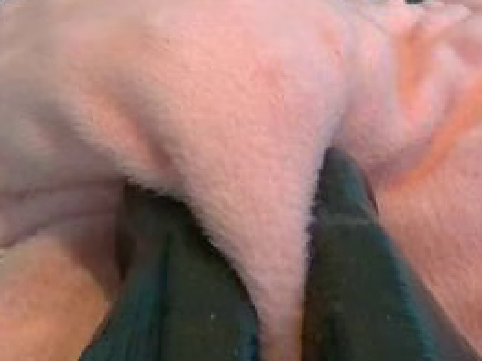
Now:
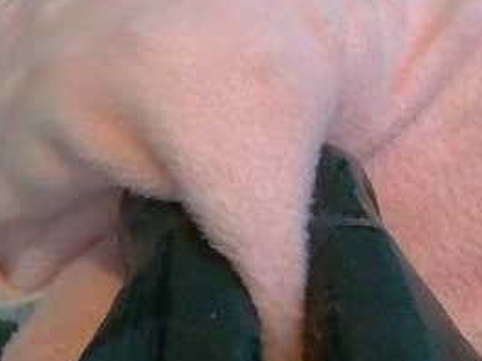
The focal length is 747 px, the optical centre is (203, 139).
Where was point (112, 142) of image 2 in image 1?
moved
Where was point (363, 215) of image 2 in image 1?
on the gripper
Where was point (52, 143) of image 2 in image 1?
moved
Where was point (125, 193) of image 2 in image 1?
on the gripper
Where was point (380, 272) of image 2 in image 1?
on the gripper
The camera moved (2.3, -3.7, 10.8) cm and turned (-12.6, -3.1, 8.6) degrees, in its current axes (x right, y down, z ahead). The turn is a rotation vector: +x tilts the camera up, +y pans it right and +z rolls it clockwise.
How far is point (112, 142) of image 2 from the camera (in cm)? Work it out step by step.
In image 1: it moved, so can't triangulate
Depth ≈ 8.6 cm
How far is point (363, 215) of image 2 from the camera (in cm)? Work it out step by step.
In image 1: it moves with the camera, so can't triangulate
Depth ≈ 7.6 cm
